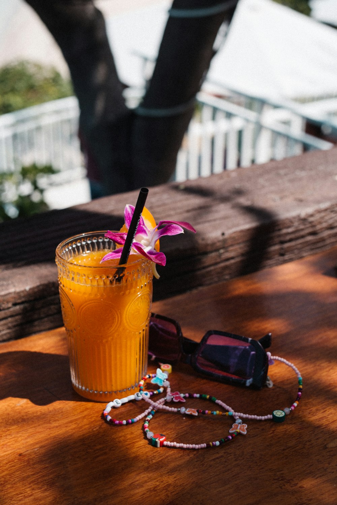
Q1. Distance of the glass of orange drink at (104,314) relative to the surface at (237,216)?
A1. Approximately 31.8 centimeters.

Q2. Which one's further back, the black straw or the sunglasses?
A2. The sunglasses.

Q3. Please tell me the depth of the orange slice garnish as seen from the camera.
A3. Approximately 68.4 centimeters.

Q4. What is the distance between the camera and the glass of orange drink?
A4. Approximately 67.7 centimeters.

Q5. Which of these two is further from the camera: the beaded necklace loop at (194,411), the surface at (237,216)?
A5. The surface at (237,216).

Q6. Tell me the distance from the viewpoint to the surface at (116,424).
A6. Approximately 67.3 centimeters.

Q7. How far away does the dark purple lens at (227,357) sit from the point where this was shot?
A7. Approximately 73.0 centimeters.

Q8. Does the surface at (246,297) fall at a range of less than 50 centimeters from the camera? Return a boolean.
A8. False

